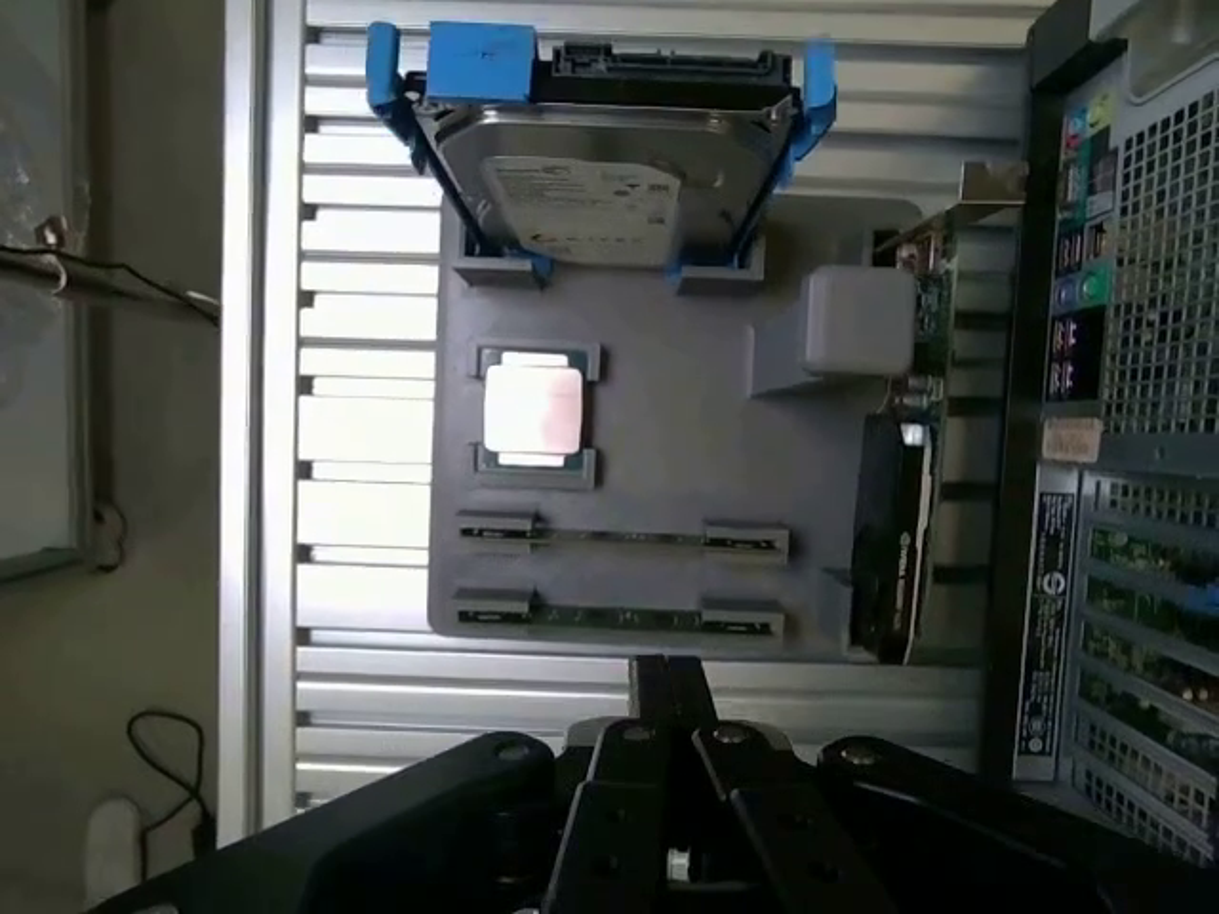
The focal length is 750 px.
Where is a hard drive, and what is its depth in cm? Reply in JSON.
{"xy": [600, 191], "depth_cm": 24.0}
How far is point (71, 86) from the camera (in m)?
1.116
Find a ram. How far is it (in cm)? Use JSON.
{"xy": [614, 614], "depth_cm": 34.3}
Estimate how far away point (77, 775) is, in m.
1.255
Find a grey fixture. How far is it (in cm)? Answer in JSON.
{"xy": [667, 459], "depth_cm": 34.0}
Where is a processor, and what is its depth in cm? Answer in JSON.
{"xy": [536, 404], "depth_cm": 32.6}
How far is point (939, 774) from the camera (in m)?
0.098
